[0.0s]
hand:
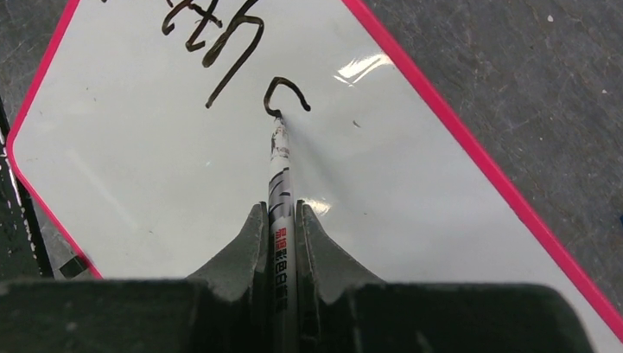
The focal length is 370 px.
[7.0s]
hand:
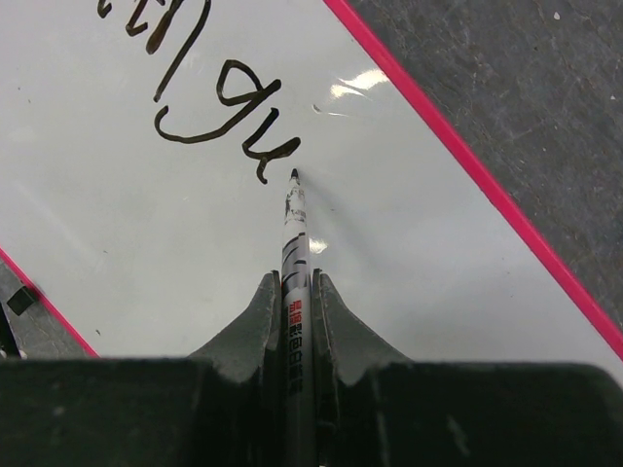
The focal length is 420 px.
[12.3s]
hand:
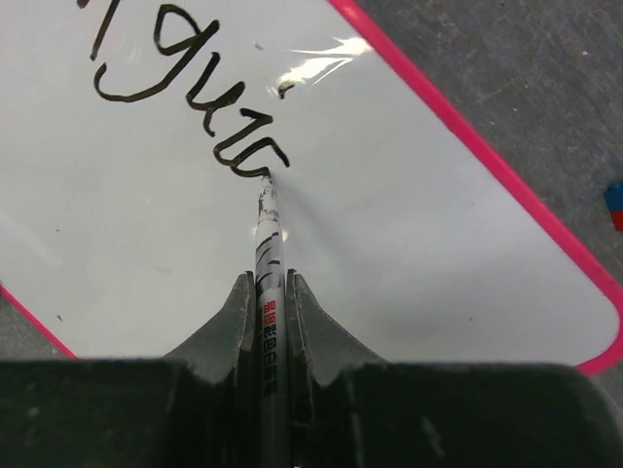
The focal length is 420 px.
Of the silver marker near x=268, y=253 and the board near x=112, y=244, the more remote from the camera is the board.
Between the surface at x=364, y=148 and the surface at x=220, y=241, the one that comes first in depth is the surface at x=364, y=148.
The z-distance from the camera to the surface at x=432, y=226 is 169 millimetres.
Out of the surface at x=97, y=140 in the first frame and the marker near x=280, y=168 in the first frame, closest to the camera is the marker near x=280, y=168 in the first frame.
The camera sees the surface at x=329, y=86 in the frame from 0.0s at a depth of 167 millimetres.
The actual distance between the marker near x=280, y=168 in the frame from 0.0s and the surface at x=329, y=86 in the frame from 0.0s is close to 46 millimetres.
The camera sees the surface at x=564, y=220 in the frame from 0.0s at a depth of 396 millimetres.
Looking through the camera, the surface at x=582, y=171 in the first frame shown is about 405 millimetres away.
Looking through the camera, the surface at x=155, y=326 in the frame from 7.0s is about 252 millimetres away.
